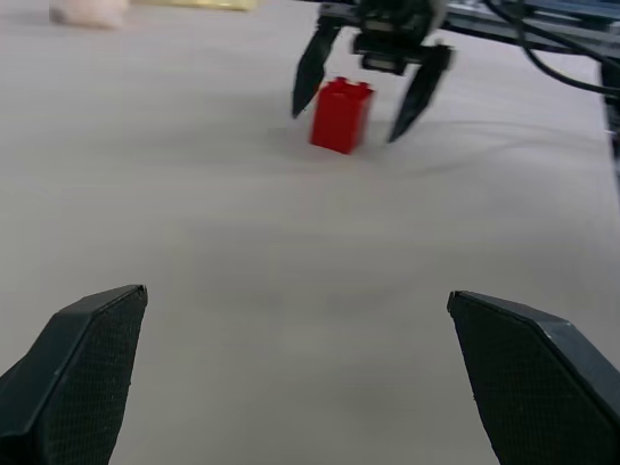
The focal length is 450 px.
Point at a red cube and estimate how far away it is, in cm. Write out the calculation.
Pixel: (342, 113)
Edges: (332, 150), (349, 80)
Size in pixels = √((349 − 332)² + (150 − 80)²) = 72 px
Real size ≈ 4.7 cm
Depth = focal length × real size / size in pixels = 450 × 4.7 / 72 = 29.4 cm
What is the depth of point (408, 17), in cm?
28.8
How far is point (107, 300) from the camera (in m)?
0.086
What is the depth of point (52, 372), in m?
0.063
